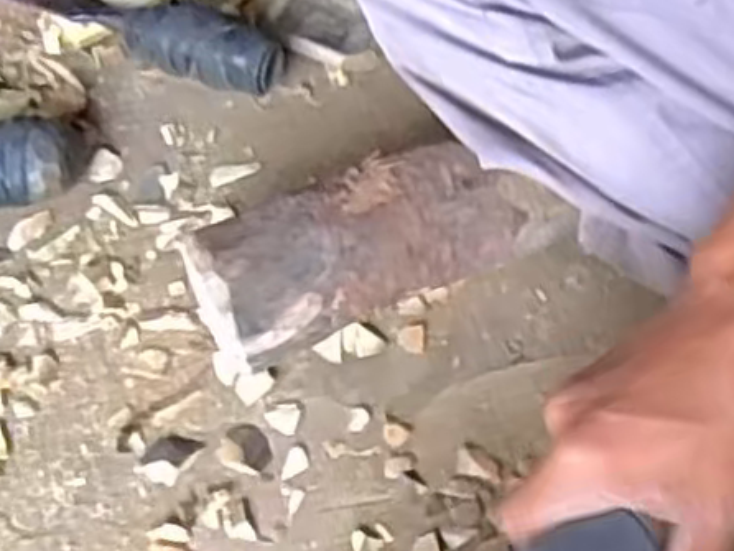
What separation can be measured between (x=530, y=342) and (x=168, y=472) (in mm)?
181

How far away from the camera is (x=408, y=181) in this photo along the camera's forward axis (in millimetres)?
509

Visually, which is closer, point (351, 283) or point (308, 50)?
point (351, 283)

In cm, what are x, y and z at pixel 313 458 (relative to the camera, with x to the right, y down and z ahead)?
(-2.5, 8.3, 52.1)

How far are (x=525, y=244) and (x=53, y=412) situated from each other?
23.4 centimetres

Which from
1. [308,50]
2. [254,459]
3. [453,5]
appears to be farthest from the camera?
[308,50]

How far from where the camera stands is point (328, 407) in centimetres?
53.3

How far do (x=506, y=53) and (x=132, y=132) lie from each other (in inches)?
8.81

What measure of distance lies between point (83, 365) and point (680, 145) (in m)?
0.29

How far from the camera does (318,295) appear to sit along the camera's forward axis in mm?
489

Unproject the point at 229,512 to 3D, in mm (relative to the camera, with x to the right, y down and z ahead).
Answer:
(-61, 105, 507)

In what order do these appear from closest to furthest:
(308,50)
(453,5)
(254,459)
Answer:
(453,5) < (254,459) < (308,50)

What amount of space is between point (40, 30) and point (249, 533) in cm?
30.8

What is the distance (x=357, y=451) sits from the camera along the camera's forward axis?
523 millimetres

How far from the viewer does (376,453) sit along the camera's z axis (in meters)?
0.52

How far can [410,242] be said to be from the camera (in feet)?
1.66

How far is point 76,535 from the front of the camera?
19.88 inches

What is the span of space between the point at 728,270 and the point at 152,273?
28.4cm

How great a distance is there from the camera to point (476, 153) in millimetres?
515

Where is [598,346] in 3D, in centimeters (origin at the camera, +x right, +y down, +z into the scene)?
(11.0, 3.3, 54.9)

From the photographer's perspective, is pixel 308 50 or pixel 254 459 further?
pixel 308 50

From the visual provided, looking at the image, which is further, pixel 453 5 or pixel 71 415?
pixel 71 415

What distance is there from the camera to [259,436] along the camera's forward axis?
20.72 inches
